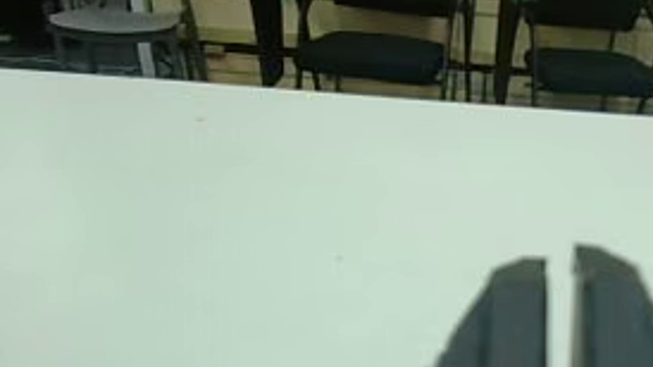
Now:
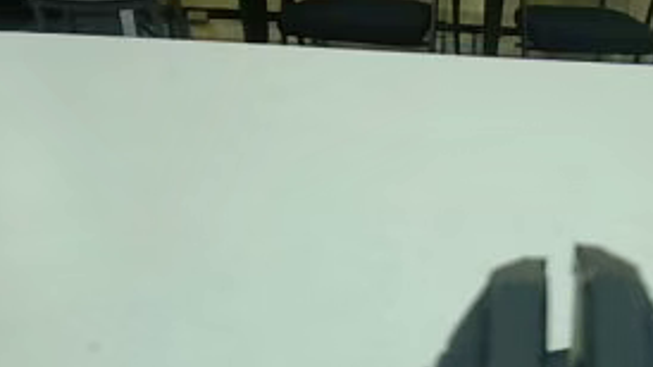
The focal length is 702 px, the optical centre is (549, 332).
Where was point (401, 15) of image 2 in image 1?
[414, 54]
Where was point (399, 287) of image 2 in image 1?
[429, 339]
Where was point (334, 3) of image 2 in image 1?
[349, 41]
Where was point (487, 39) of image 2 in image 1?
[497, 78]
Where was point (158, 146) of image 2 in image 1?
[191, 191]
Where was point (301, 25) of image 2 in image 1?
[316, 60]
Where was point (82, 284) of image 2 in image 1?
[121, 331]
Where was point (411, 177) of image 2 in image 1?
[437, 227]
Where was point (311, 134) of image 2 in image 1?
[338, 181]
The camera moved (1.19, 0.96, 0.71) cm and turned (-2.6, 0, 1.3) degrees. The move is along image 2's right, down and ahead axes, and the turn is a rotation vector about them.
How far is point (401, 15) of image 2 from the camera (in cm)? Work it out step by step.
Match in image 1: (414, 54)
Lens distortion: small
With the camera's turn undone = (414, 54) rotated by (2.6, 0, -1.3) degrees = (405, 20)
Shift in y = 20 - 15 = 5 px, too small to triangulate
Depth ≈ 216.5 cm
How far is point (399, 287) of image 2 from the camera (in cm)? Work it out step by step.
Match in image 1: (429, 339)
Lens distortion: small
With the camera's turn undone = (429, 339) rotated by (2.6, 0, -1.3) degrees = (429, 310)
Shift in x = 429 - 399 = 30 px
Pixels from centre = 429 - 549 = -120 px
Depth = (focal length * move right - pixels from centre * move ahead) / shift = (702 * 1.19 - (-120) * 0.71) / 30 = (835.38 - (-85.2)) / 30 = 920.58 / 30 = 30.7 cm
